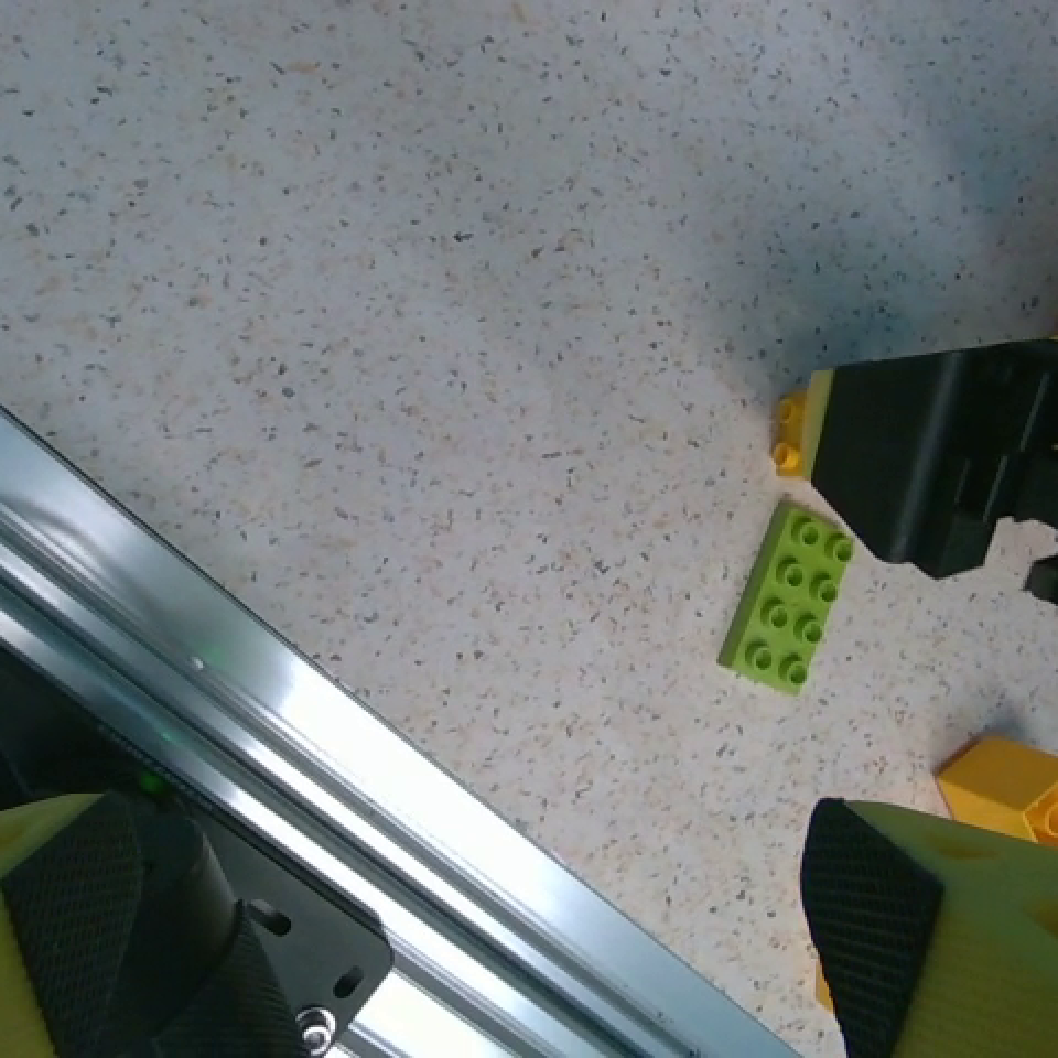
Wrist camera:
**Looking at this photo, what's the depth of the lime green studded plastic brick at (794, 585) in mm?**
The lime green studded plastic brick at (794, 585) lies at roughly 310 millimetres from the camera.

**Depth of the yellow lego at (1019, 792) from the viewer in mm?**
In this image, the depth of the yellow lego at (1019, 792) is roughly 316 millimetres.

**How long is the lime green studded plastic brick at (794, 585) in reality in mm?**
The physical length of the lime green studded plastic brick at (794, 585) comes to roughly 62 millimetres.

